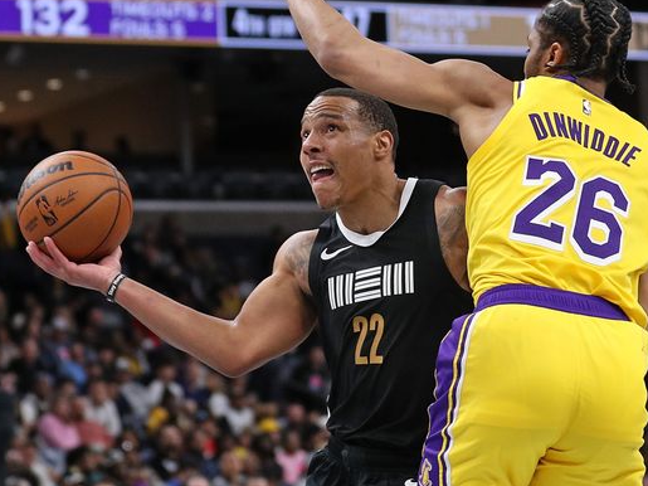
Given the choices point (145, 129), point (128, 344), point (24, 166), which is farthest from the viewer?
point (145, 129)

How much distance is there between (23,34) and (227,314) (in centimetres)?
402

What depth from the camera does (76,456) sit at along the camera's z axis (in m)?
13.0

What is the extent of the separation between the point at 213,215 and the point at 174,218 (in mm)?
1625

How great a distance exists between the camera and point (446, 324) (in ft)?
14.9

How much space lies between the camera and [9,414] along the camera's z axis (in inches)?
330

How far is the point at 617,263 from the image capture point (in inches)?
155

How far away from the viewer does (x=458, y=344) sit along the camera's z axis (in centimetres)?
387

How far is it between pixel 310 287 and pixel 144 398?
11.0 metres

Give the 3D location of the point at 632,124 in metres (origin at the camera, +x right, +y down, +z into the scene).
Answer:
(0.82, -0.32, 4.14)

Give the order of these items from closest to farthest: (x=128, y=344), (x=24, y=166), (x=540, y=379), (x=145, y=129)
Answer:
1. (x=540, y=379)
2. (x=128, y=344)
3. (x=24, y=166)
4. (x=145, y=129)

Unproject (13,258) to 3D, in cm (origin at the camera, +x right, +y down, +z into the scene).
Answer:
(-380, 19, 1923)

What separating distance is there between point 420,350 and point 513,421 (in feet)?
2.50

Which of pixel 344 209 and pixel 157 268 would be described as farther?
pixel 157 268

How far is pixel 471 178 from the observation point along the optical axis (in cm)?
405

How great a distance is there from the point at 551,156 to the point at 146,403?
11.9m

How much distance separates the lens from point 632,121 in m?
4.15

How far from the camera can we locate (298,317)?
15.7 ft

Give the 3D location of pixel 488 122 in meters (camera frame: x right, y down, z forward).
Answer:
(0.42, -0.31, 4.00)

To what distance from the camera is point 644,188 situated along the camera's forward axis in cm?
404

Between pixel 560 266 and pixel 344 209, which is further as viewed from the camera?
pixel 344 209

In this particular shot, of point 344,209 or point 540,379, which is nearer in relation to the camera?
point 540,379

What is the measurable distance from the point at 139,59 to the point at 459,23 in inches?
271
